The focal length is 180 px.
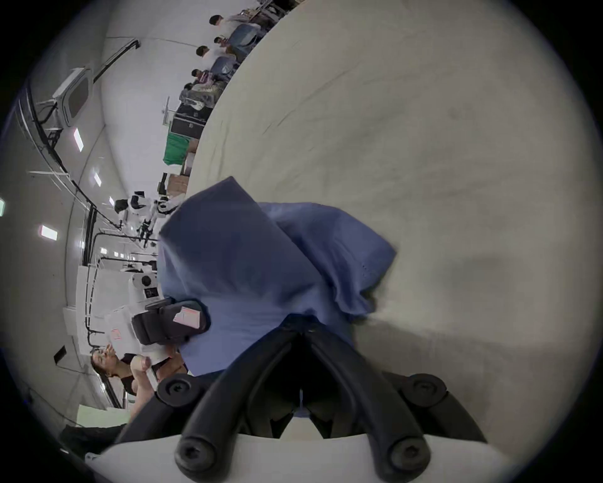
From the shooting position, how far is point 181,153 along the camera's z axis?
655.4cm

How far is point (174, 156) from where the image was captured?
6600mm

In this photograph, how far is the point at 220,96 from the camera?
2454 millimetres

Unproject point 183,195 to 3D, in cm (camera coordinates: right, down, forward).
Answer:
(-182.7, -71.5, 232.9)

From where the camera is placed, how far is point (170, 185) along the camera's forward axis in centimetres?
537.5

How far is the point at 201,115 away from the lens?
3719 mm

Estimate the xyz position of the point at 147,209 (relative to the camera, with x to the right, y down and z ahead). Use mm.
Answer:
(-2111, -444, 1837)

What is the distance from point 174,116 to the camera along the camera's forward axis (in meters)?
3.174

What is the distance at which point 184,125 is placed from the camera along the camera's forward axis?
140.55 inches

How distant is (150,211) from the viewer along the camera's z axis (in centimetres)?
184.2

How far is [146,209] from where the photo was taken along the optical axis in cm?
183.4
